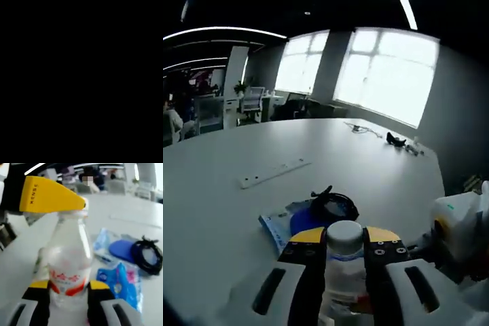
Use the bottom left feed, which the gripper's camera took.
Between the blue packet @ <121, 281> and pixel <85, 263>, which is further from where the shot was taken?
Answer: My answer is the blue packet @ <121, 281>.
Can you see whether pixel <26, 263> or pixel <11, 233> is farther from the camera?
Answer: Pixel <11, 233> is the farther one.
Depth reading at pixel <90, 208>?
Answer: Its depth is about 0.503 m.
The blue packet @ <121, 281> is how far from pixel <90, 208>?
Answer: I'd say 0.466 m.
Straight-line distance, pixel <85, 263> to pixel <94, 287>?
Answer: About 0.036 m.
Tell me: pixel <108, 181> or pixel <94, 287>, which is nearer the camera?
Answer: Closer: pixel <94, 287>
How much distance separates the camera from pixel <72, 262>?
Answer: 0.079 m or so.
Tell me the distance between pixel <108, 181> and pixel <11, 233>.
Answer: I'd say 2.147 m.
